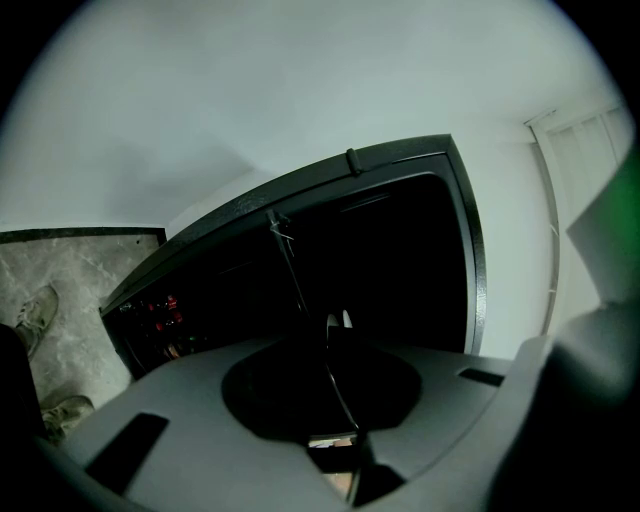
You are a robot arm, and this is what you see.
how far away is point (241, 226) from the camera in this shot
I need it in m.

0.119

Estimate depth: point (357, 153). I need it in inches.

4.0

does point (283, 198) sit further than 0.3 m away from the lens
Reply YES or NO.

NO

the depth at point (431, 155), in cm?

9.6

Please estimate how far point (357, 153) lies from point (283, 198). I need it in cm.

6.8

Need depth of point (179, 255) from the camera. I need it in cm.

12.9

